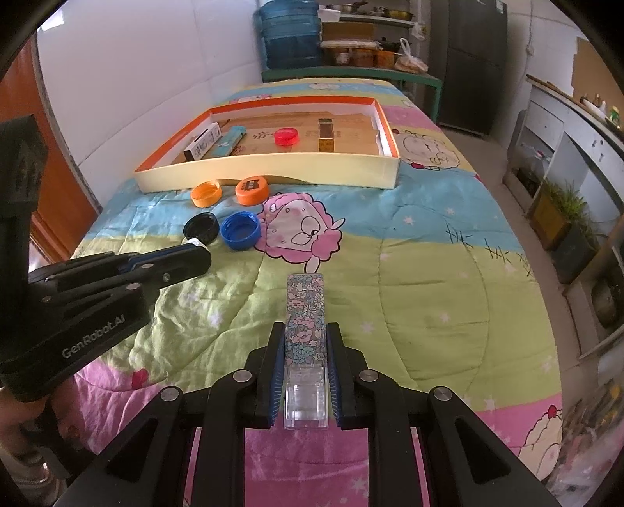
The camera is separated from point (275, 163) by 8.0 inches.
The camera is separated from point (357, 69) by 29.8 inches.
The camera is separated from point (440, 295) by 5.5 inches.
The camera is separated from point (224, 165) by 8.2 inches.
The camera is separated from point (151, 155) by 9.7 inches.
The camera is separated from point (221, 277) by 6.3 inches.
